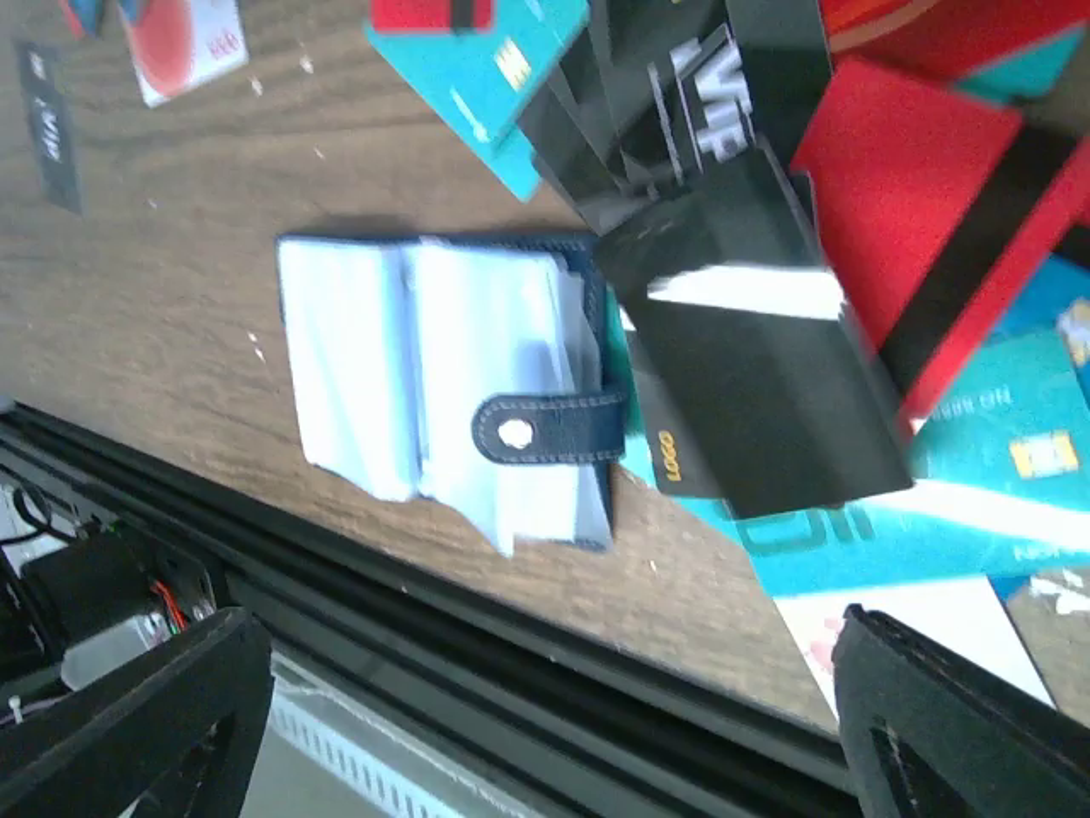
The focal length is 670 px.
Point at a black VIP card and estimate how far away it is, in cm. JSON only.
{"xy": [46, 111], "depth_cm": 36.8}
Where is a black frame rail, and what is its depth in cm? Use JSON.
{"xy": [566, 720], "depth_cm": 26.1}
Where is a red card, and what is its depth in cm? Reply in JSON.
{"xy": [944, 196], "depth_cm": 14.0}
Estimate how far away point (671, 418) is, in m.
0.187
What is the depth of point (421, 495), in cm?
26.1
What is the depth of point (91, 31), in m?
0.319
